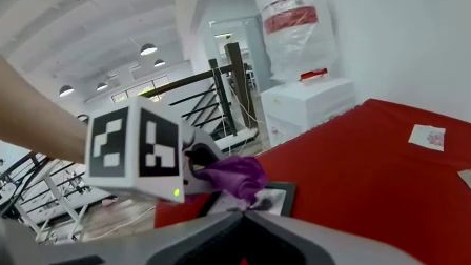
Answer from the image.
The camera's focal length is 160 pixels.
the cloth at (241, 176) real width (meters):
0.05
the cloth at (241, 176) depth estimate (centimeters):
21
